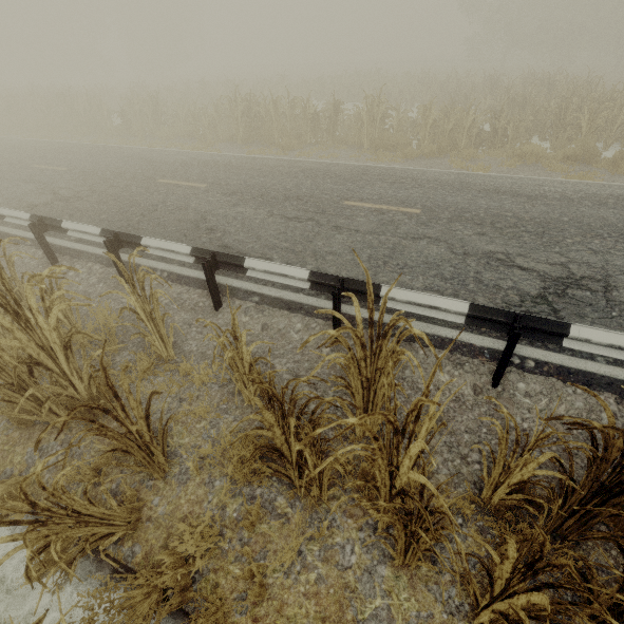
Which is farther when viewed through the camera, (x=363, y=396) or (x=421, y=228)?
(x=421, y=228)

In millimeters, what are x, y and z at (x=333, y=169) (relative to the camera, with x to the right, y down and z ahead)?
(657, -4397, 10248)

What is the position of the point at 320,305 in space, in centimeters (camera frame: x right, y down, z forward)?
(13, -11, 512)

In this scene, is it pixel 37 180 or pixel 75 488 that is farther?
pixel 37 180

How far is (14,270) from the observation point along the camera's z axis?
4.86 metres

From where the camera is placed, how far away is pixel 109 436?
2673mm

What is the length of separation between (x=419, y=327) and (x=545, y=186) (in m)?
6.67

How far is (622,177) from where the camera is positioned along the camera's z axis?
9.14m

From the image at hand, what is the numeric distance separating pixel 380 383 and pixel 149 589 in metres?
2.48

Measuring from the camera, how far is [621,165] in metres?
9.53

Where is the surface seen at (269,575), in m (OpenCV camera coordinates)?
(-0.33, 2.09, 2.75)

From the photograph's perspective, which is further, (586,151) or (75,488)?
(586,151)

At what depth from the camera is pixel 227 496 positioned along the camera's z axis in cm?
298

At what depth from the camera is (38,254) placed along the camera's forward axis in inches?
282

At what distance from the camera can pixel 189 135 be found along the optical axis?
623 inches

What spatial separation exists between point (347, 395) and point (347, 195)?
5771mm

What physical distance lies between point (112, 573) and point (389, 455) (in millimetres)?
2674

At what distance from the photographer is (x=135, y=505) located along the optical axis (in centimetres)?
316

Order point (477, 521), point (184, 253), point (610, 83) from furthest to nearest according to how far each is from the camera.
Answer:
point (610, 83) → point (184, 253) → point (477, 521)

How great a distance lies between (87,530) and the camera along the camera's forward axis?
2.58 meters

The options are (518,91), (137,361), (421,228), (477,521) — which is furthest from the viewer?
(518,91)

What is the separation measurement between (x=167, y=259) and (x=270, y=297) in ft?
8.12
